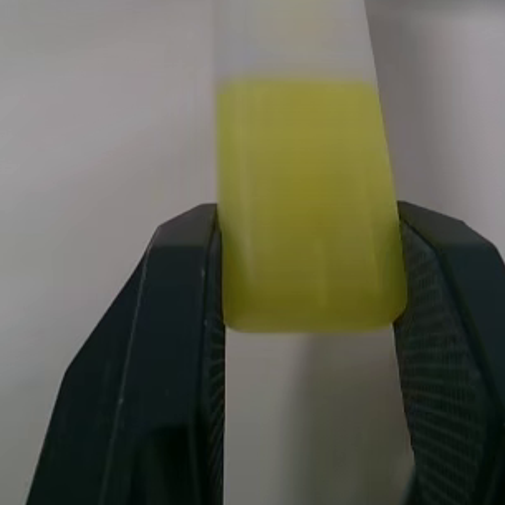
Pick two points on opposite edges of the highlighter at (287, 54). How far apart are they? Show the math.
Real span: about 2.4 cm
Edges: (214, 59), (371, 49)
Apparent span = sqrt((371 - 214)^2 + (59 - 49)^2) = 157 px
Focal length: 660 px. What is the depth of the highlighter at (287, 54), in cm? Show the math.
Depth = focal length * real span / apparent span = 660 * 2.4 / 157 = 10.1 cm
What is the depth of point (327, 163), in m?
0.089
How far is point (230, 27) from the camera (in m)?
0.100
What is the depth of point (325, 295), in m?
0.079
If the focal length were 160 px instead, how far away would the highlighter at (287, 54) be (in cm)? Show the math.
Depth = focal length * real span / apparent span = 160 * 2.4 / 157 = 2.4 cm
